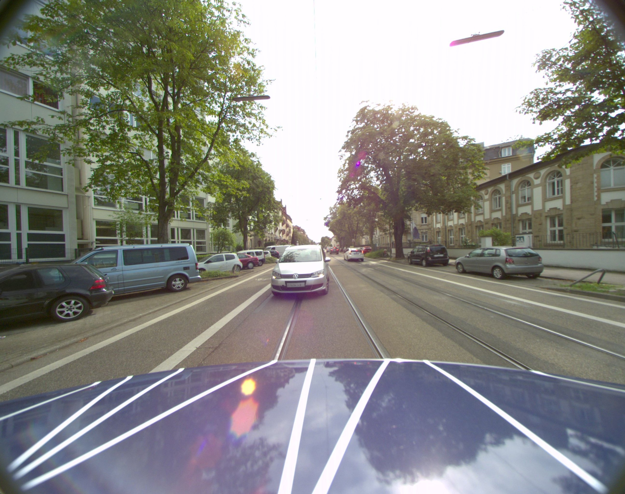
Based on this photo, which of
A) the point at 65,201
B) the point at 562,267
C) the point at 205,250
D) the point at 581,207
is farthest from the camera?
the point at 205,250

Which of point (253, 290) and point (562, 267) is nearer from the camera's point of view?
point (253, 290)

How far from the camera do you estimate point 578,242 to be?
15796 millimetres

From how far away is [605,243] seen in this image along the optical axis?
15019 millimetres

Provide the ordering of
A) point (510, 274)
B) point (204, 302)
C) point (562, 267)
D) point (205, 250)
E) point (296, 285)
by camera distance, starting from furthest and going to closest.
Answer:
point (205, 250), point (562, 267), point (510, 274), point (204, 302), point (296, 285)

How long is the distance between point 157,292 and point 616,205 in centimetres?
2822

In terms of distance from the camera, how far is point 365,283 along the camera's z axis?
32.8 ft

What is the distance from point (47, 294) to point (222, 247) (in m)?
25.1

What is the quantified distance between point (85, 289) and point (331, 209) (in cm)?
6666

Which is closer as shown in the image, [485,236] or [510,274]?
[510,274]

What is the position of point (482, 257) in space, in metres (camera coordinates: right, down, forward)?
(8.02, 0.39, 10.40)

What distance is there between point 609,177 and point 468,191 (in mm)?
9095

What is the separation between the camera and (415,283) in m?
9.55

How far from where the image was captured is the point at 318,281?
264 inches

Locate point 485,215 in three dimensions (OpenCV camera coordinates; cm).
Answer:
(1923, -385, 2460)

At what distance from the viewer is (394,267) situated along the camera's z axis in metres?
16.6

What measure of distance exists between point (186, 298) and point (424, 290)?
29.0ft

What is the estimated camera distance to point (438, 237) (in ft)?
114

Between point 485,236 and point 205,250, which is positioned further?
point 205,250

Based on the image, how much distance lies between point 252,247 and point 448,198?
36018 mm

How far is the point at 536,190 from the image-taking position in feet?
61.6

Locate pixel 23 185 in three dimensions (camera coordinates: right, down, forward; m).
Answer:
(-14.67, -3.25, 11.11)

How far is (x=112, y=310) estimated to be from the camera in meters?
6.82
